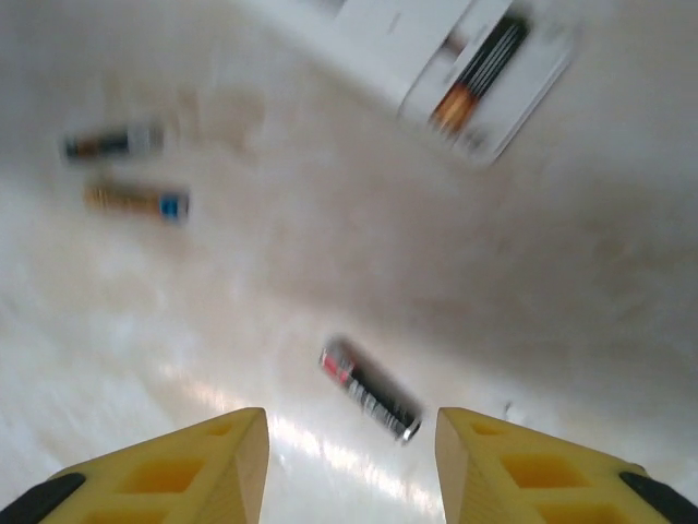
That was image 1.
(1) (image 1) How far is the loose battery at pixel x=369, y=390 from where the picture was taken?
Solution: around 16.0 cm
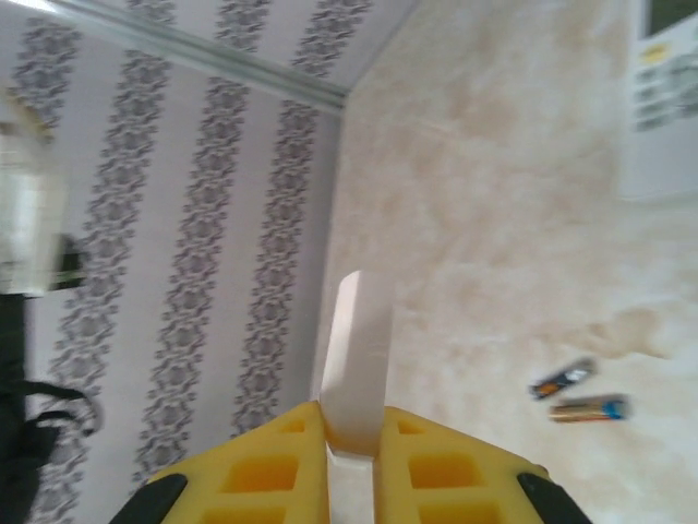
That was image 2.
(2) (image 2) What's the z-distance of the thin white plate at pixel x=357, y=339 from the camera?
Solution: around 9.4 cm
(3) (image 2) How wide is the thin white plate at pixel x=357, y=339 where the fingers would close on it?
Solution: around 1.3 cm
